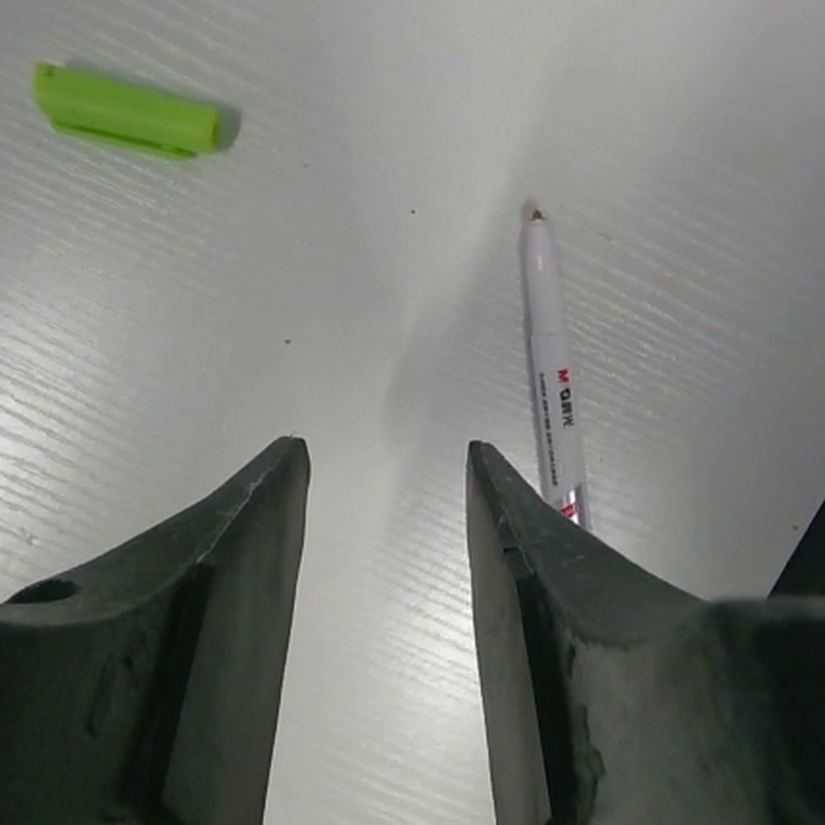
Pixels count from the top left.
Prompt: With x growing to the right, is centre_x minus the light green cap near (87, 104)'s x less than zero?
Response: no

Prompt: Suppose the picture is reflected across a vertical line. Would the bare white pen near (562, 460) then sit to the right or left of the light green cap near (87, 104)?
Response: left

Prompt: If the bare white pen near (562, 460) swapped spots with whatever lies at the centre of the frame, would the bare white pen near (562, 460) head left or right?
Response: left

